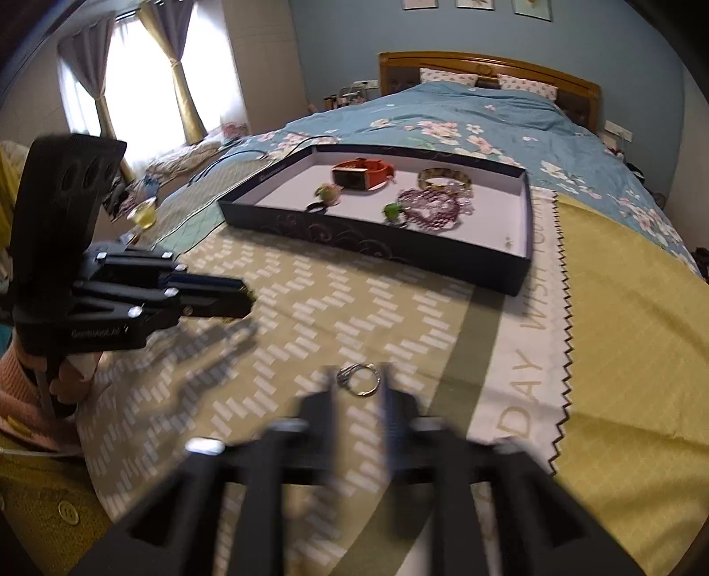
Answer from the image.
Measured in 3D, the distance from the surface at 494,339 to the surface at 534,356 is 2.7cm.
As the crow flies, the surface at 569,231 to the surface at 590,294 is 9.0cm.
From where the picture was taken, the surface at 590,294 is about 15.3cm away.
The surface at 569,231 lies at roughly 20.4cm from the camera.
Straight-line distance, the surface at 162,139 to the surface at 286,184: 250.4cm.
The estimated depth of the surface at 162,139 from the camera is 163.7cm.
